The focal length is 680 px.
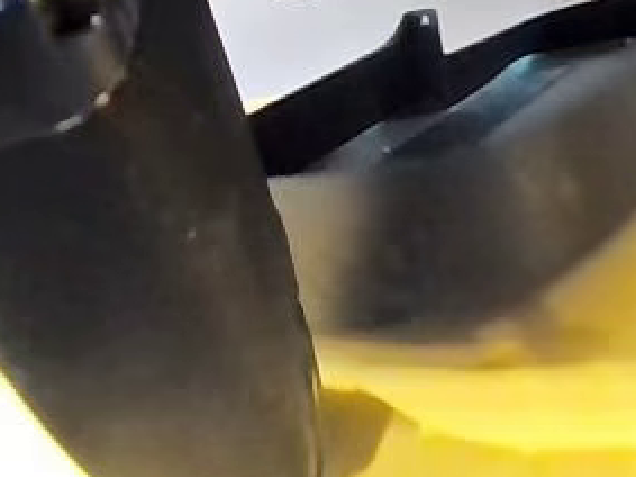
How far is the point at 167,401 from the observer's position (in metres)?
0.08

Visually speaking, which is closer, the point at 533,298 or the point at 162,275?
the point at 162,275

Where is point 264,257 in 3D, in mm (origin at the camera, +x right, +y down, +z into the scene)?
(-6, 2, 82)

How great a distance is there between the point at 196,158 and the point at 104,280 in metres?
0.02

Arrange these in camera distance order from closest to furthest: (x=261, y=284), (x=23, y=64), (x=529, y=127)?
(x=23, y=64), (x=261, y=284), (x=529, y=127)

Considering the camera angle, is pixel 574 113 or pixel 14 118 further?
pixel 574 113

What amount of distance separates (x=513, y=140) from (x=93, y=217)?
0.09 meters

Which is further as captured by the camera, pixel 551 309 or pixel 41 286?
pixel 551 309

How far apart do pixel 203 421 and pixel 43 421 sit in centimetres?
1.9

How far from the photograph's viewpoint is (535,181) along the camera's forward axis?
0.13 metres

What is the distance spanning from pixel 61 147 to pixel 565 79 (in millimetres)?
111

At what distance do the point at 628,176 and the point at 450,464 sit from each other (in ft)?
0.24

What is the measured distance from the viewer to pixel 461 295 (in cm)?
13.1

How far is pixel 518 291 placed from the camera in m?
0.13

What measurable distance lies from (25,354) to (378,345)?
73 millimetres

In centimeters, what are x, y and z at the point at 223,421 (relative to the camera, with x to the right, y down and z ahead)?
(-1.2, 2.3, 8.8)

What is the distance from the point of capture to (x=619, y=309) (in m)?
0.15

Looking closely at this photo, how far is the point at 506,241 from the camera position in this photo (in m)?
0.13

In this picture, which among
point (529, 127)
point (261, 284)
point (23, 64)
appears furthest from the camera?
point (529, 127)

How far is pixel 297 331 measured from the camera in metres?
0.09

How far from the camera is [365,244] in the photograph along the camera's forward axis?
0.423ft

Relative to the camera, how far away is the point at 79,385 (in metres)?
0.08

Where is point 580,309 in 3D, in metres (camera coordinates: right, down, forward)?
(0.055, 0.014, 0.144)
